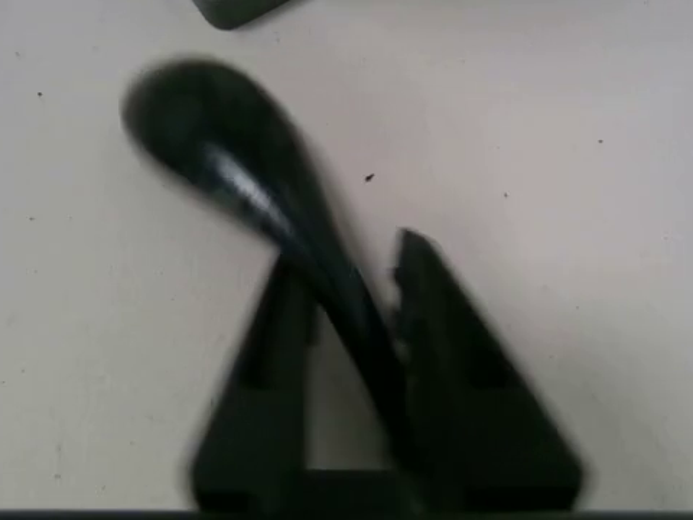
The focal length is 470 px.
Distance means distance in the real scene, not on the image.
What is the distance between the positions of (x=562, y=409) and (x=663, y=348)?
0.035m

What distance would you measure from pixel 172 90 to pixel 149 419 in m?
0.084

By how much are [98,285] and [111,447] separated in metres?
0.044

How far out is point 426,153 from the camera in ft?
0.465

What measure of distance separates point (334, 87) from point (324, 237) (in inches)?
2.46

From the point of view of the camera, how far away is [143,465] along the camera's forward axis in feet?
0.387

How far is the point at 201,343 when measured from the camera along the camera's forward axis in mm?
126

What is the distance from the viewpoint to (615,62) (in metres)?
0.153

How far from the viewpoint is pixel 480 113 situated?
146mm

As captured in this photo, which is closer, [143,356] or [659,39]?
[143,356]

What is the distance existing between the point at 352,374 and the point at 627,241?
0.295 ft

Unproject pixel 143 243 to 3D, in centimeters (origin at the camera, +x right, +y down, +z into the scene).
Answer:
(-5.9, -0.5, 13.1)

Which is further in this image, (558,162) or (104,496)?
(558,162)

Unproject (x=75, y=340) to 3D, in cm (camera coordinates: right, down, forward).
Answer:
(-7.5, 2.2, 12.4)

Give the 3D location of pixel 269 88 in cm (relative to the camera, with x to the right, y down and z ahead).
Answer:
(-2.4, -5.3, 14.4)

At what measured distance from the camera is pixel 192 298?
128mm

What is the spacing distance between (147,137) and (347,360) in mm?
74

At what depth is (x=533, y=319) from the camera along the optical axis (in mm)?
132

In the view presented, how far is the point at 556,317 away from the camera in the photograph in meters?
0.133

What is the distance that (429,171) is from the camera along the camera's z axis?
14.1cm
